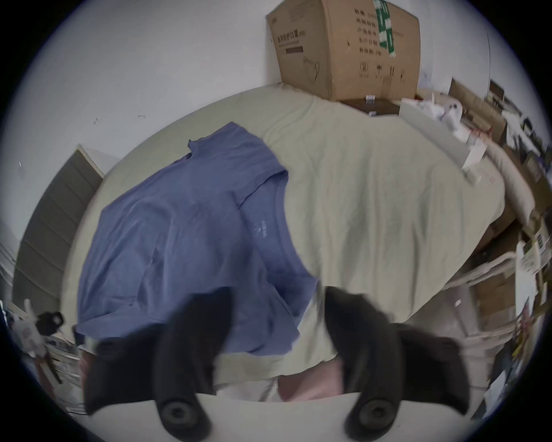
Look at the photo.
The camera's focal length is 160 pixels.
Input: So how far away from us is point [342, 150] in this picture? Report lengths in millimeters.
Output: That's 291 mm.
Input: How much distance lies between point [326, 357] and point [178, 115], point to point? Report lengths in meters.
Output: I get 1.24 m.
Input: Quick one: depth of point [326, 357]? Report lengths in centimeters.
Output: That's 13 cm.
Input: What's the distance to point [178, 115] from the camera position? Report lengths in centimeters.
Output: 78 cm from the camera.
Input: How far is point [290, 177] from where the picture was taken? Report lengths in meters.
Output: Depth: 0.27 m.
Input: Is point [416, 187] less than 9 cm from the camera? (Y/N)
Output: N
